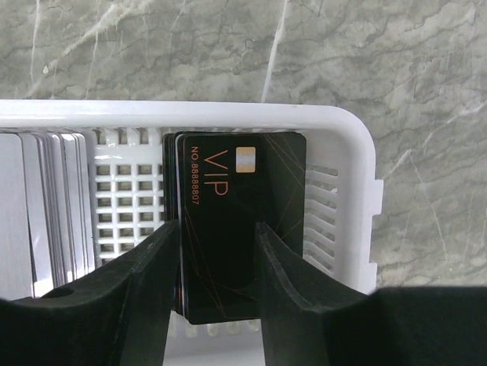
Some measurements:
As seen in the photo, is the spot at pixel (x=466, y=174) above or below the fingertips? above
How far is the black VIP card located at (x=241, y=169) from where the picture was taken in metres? 0.139 m
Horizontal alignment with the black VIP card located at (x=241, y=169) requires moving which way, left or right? right
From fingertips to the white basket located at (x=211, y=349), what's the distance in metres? 0.076 m
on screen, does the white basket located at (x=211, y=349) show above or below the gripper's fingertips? below
